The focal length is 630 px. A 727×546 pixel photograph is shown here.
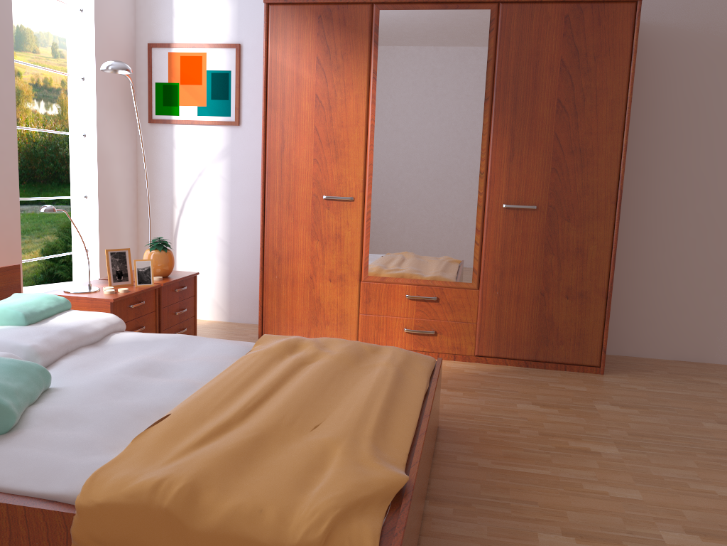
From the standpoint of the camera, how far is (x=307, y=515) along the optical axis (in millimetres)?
1312

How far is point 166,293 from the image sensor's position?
11.2 ft

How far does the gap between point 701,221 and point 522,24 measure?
159cm

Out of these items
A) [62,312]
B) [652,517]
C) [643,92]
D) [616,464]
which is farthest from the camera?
[643,92]

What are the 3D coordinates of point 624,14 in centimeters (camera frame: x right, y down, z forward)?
(134, -133, 323)

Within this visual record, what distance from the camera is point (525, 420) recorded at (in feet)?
9.09

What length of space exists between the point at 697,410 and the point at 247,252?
2.81m

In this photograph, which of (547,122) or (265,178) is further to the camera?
(265,178)

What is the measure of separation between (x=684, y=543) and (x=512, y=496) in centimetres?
51

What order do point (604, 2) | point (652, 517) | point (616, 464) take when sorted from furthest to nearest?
point (604, 2), point (616, 464), point (652, 517)

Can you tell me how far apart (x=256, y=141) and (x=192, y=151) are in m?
0.46

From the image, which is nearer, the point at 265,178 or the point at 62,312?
the point at 62,312

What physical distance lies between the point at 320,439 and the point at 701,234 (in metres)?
3.03

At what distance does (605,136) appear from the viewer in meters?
3.33

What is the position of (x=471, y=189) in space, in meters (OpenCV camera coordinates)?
(0.60, -0.46, 3.49)

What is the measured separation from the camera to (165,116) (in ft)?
13.9

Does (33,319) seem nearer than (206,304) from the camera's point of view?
Yes

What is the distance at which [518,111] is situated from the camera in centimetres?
339

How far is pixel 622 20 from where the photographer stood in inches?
127

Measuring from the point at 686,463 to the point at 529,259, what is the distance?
54.5 inches

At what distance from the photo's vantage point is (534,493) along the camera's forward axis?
2.11 meters

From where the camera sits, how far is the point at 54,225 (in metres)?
5.64

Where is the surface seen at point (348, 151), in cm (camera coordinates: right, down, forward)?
(-9, -69, 359)
